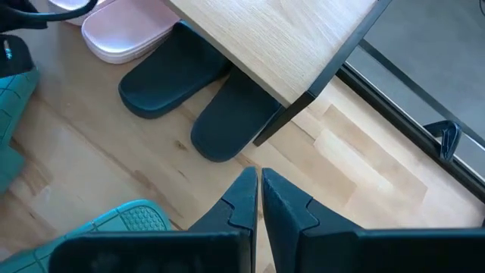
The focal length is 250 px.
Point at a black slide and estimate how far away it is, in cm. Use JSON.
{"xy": [186, 64], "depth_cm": 35.0}
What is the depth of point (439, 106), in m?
1.723
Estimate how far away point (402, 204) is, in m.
0.403
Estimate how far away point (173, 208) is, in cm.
32.4
